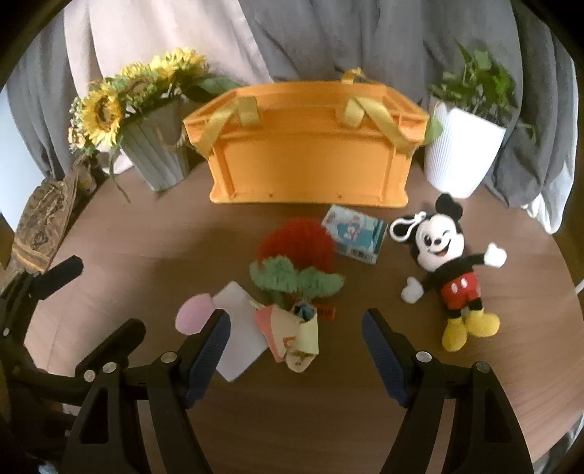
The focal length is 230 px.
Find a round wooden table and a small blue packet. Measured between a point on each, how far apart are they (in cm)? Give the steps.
Round wooden table: at (145, 233), depth ≈ 30.9 cm
Small blue packet: at (356, 233), depth ≈ 23.6 cm
Difference across the image ≈ 31.0 cm
Depth difference = 30.9 - 23.6 = 7.3 cm
Straight-line distance = sqrt(difference across the image^2 + depth difference^2) = sqrt(31.0^2 + 7.3^2) = 31.8 cm
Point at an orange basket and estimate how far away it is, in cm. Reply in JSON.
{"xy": [310, 153], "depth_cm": 25.0}
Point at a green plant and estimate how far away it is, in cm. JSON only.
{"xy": [464, 138], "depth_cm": 22.2}
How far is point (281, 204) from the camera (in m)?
0.312
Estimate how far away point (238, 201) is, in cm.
30.8
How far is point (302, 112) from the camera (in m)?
0.203
